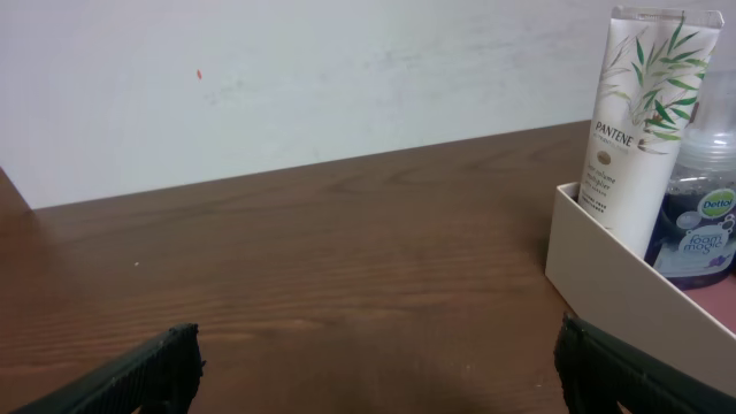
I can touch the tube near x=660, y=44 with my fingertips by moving 0.156 meters right, 0.064 meters up and 0.147 meters forward.
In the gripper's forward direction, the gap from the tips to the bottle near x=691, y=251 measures 0.163 meters.
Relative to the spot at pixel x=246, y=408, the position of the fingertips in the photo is higher.
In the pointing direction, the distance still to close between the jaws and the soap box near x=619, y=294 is 0.114 meters.
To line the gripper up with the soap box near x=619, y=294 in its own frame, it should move 0.155 meters right and 0.078 meters down.
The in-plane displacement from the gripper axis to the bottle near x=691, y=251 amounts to 0.239 meters right and 0.078 meters down.
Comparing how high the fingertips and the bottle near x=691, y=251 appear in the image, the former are lower.
